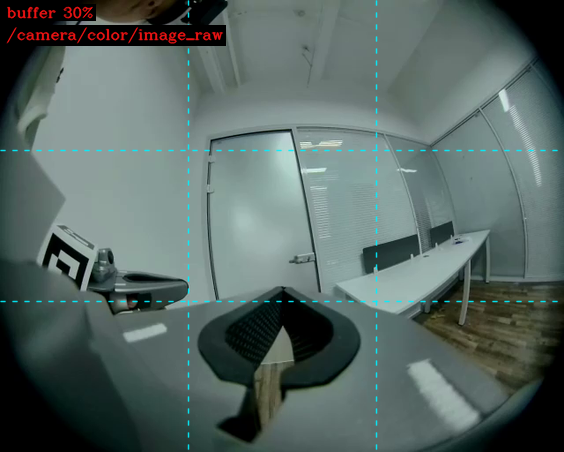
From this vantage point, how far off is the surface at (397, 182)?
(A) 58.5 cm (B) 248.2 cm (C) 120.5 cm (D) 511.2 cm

C

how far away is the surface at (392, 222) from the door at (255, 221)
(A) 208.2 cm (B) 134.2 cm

B

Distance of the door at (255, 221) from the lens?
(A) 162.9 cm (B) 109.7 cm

B

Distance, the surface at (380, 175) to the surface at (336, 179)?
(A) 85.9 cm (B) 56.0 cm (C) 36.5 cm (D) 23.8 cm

B

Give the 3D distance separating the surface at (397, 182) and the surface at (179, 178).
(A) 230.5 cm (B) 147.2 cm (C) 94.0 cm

A

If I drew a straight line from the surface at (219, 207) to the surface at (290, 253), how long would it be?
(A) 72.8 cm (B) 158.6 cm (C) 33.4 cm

A

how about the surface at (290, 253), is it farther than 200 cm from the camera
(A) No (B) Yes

A

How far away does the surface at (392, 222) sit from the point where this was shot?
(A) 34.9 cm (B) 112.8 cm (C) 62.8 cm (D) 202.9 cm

B

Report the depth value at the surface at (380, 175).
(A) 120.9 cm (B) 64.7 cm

A

